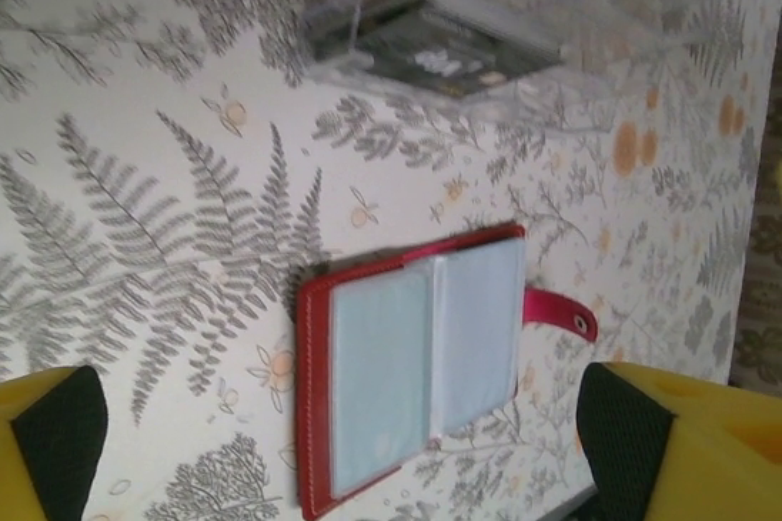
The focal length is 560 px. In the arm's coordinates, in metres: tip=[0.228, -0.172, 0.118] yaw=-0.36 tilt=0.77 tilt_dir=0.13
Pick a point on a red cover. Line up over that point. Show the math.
Red cover: at (548, 307)
Where the gripper would land: (118, 270)
Error right in the image ≈ 0.238 m
Error up in the image ≈ -0.064 m
Image right, in the arm's axes = (cos(yaw), sin(yaw)) = (cos(-0.36), sin(-0.36)) = (0.936, -0.352)
Image up, in the arm's axes = (-sin(yaw), cos(yaw)) = (0.352, 0.936)
Move = error right × image right + error up × image up = 0.238 × (0.936, -0.352) + (-0.064) × (0.352, 0.936) = (0.200, -0.144) m
Goal = tip + move = (0.228, -0.172) + (0.200, -0.144) = (0.428, -0.316) m
Length of the move = √(0.200² + (-0.144)²) = 0.246 m
Lined up already (within 0.02 m)? 0.246 ≥ 0.02, so no
